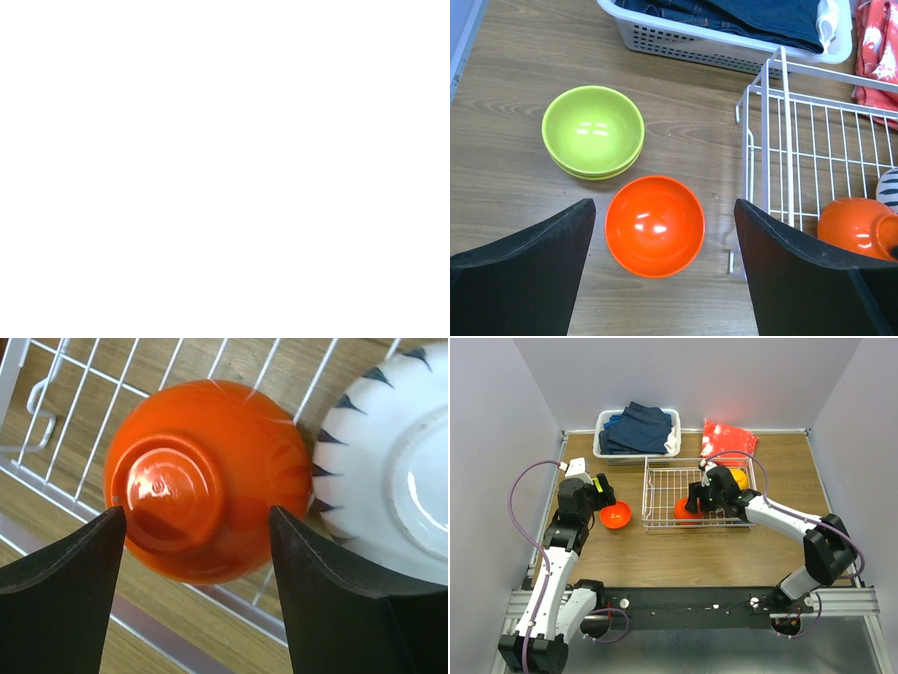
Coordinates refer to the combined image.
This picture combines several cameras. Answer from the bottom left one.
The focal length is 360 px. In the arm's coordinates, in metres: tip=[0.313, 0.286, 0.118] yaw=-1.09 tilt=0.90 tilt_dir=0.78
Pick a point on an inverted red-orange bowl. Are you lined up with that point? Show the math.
Inverted red-orange bowl: at (208, 479)
Spot straight below the gripper: (195, 515)
Gap right in the picture ≈ 0.008 m
Gap up in the picture ≈ 0.015 m
Picture right, in the arm's axes = (cos(yaw), sin(yaw)) = (cos(-1.09), sin(-1.09)) = (0.462, -0.887)
Picture up, in the arm's axes = (-sin(yaw), cos(yaw)) = (0.887, 0.462)
Move = gap right × picture right + gap up × picture up = 0.008 × (0.462, -0.887) + 0.015 × (0.887, 0.462) = (0.017, 0.000) m
New position = tip + move = (0.313, 0.286) + (0.017, 0.000) = (0.330, 0.286) m
Distance to move = √(0.017² + 0.000²) = 0.017 m
Lined up (within 0.02 m)? 0.017 < 0.02, so yes
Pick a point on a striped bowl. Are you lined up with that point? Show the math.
Striped bowl: at (425, 467)
Spot straight below the gripper: (195, 515)
Gap right in the picture ≈ 0.085 m
Gap up in the picture ≈ 0.020 m
Picture right, in the arm's axes = (cos(yaw), sin(yaw)) = (cos(-1.09), sin(-1.09)) = (0.462, -0.887)
Picture up, in the arm's axes = (-sin(yaw), cos(yaw)) = (0.887, 0.462)
Move = gap right × picture right + gap up × picture up = 0.085 × (0.462, -0.887) + 0.020 × (0.887, 0.462) = (0.057, -0.066) m
New position = tip + move = (0.313, 0.286) + (0.057, -0.066) = (0.370, 0.220) m
Distance to move = √(0.057² + (-0.066)²) = 0.087 m
Lined up (within 0.02 m)? 0.087 ≥ 0.02, so no
